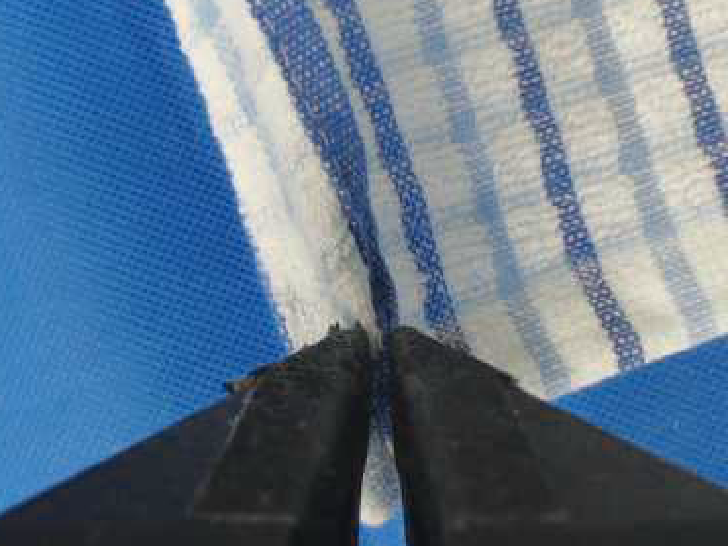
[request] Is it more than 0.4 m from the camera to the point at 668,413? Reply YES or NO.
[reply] NO
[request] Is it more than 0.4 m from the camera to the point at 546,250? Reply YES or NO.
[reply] NO
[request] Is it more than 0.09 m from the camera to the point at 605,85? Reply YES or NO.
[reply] YES
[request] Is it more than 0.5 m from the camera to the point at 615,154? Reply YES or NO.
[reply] NO
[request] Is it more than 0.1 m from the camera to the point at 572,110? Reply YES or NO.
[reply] YES
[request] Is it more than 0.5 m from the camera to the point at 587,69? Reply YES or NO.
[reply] NO
